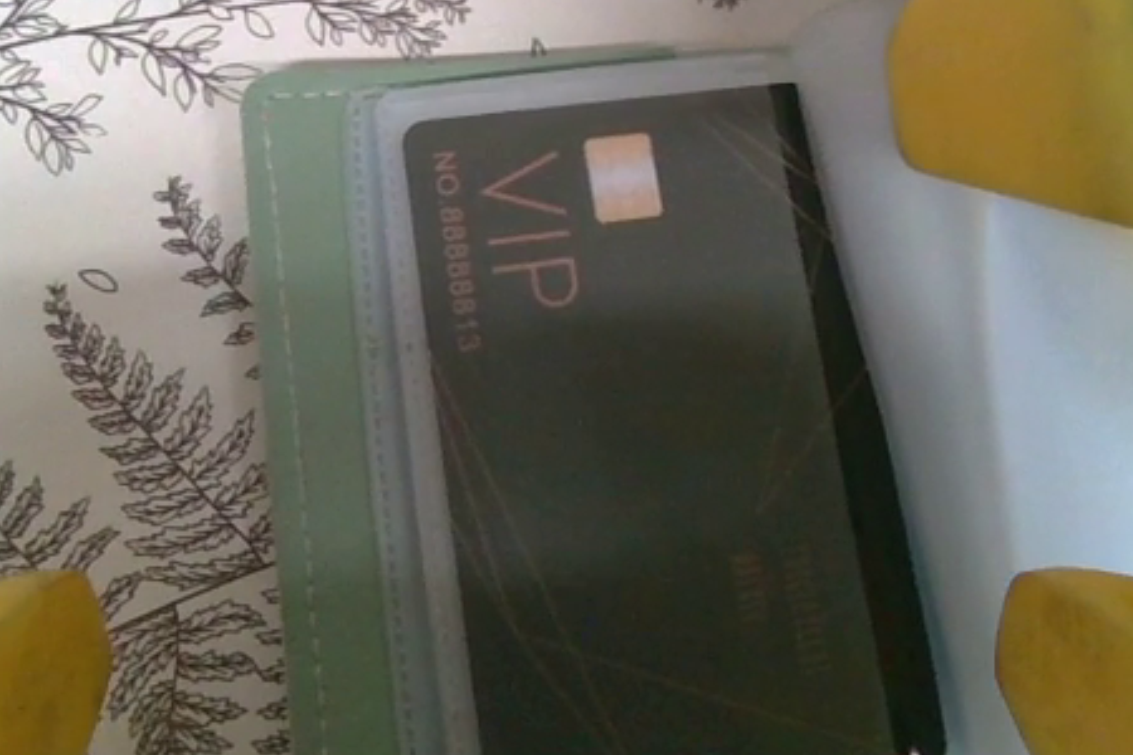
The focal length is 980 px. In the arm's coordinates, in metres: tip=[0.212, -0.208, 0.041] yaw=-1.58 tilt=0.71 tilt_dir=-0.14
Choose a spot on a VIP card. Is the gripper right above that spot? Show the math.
VIP card: at (663, 479)
Going straight down, the gripper lands at: (567, 591)
Gap right in the picture: about 0.012 m
Gap up in the picture: about 0.013 m
Picture right, in the arm's axes = (cos(yaw), sin(yaw)) = (cos(-1.58), sin(-1.58)) = (-0.009, -1.000)
Picture up, in the arm's axes = (-sin(yaw), cos(yaw)) = (1.000, -0.009)
Move = gap right * picture right + gap up * picture up = 0.012 * (-0.009, -1.000) + 0.013 * (1.000, -0.009) = (0.013, -0.012) m
New position = tip + move = (0.212, -0.208) + (0.013, -0.012) = (0.225, -0.220) m
Distance to move = sqrt(0.013^2 + (-0.012)^2) = 0.018 m
Lined up (within 0.02 m)? 0.018 < 0.02, so yes
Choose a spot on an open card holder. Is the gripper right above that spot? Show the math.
Open card holder: at (298, 479)
Going straight down, the gripper lands at: (567, 591)
Gap right in the picture: about -0.031 m
Gap up in the picture: about 0.013 m
Picture right, in the arm's axes = (cos(yaw), sin(yaw)) = (cos(-1.58), sin(-1.58)) = (-0.009, -1.000)
Picture up, in the arm's axes = (-sin(yaw), cos(yaw)) = (1.000, -0.009)
Move = gap right * picture right + gap up * picture up = -0.031 * (-0.009, -1.000) + 0.013 * (1.000, -0.009) = (0.013, 0.031) m
New position = tip + move = (0.212, -0.208) + (0.013, 0.031) = (0.225, -0.177) m
Distance to move = sqrt(0.013^2 + 0.031^2) = 0.034 m
Lined up (within 0.02 m)? 0.034 >= 0.02, so no
